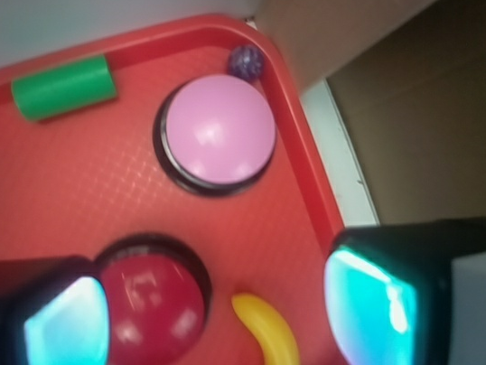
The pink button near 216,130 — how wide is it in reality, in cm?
My estimate is 7.2 cm.
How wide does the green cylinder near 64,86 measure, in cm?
Roughly 2.8 cm.
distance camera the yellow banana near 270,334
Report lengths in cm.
18.8 cm from the camera.
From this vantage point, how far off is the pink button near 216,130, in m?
0.184 m, roughly.
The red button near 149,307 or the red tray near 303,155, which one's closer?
the red button
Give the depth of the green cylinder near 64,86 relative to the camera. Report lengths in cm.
The camera is 18.4 cm from the green cylinder near 64,86.
